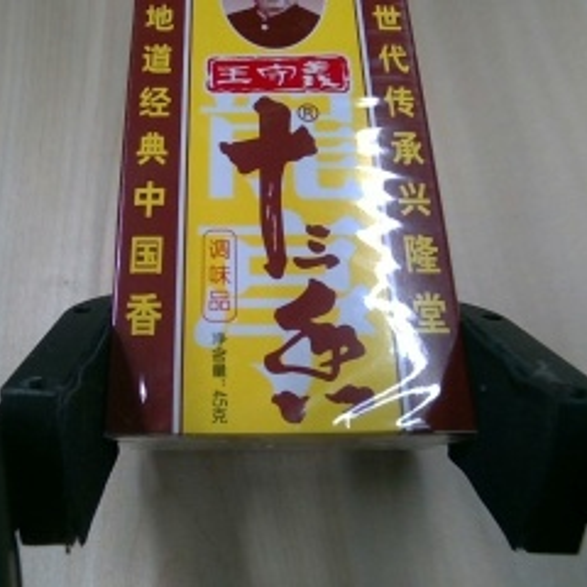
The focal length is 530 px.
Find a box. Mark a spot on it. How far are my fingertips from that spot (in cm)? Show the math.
Where the fingertips would meet: at (268, 324), depth ≈ 11.2 cm
Box: at (284, 221), depth ≈ 8.3 cm
Forward = object depth - fingertip depth = 8.3 - 11.2 = -2.9 cm
Right of the fingertips ≈ 0.0 cm
Down from the fingertips ≈ -1.8 cm
Distance = sqrt(forward^2 + right^2 + down^2) = sqrt((-2.9)^2 + 0.0^2 + (-1.8)^2) = 3.4 cm
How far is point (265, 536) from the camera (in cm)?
10.5
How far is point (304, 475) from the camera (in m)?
0.108
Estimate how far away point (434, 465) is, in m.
0.107
